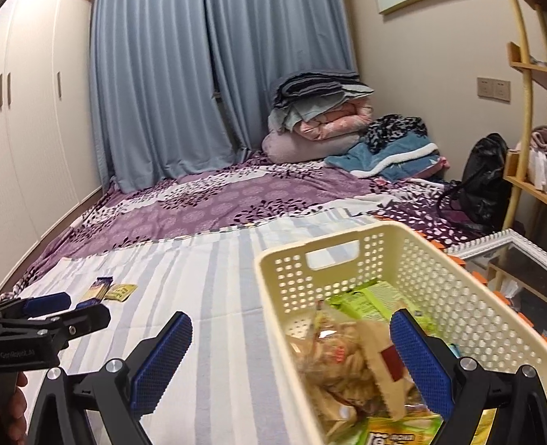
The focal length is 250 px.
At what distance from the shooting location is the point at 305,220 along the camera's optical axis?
2.548ft

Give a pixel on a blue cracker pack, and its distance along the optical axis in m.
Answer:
[97, 289], 0.420 m

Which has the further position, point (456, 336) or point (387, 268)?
point (387, 268)

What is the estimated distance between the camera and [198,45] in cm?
121.1

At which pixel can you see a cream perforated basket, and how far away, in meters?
[373,242], 0.300 meters

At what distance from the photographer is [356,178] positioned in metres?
1.081

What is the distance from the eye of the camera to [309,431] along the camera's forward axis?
0.100 metres

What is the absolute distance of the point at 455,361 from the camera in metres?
0.058

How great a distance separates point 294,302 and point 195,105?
58.52 inches

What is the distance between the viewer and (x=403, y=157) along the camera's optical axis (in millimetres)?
1038

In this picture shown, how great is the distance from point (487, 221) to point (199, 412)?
2.767 feet

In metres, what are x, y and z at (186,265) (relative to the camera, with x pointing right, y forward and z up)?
(-0.185, 0.500, -0.088)

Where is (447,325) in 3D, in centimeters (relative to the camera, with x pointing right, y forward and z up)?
(19.1, 20.6, -11.1)

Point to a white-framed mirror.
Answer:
[534, 282]

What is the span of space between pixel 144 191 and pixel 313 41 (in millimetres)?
1550

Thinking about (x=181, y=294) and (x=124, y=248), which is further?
(x=124, y=248)

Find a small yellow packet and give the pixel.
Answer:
(121, 291)

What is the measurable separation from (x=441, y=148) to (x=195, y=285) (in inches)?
48.37

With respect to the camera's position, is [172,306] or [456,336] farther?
[172,306]

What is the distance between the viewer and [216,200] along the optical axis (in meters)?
1.058

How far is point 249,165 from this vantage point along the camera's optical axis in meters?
1.472
